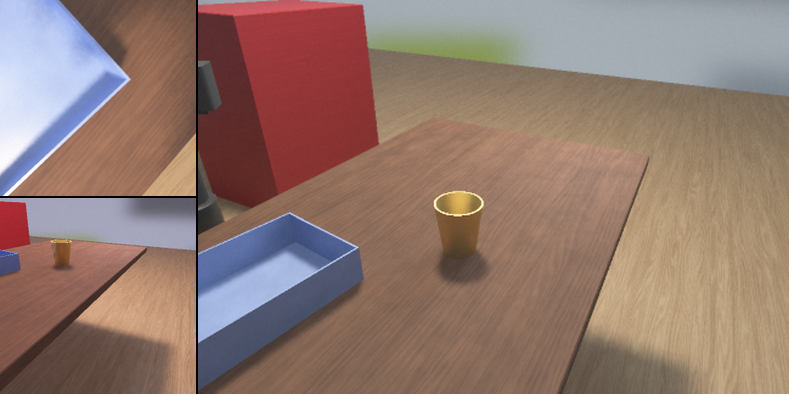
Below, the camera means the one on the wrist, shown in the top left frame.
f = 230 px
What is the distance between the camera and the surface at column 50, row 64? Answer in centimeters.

27.7 cm

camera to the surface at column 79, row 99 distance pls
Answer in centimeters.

28.8 cm

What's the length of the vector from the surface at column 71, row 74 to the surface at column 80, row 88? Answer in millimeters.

21 mm

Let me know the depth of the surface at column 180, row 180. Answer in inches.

40.6 in

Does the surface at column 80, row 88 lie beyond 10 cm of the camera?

yes

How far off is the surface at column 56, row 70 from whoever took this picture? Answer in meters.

0.279 m

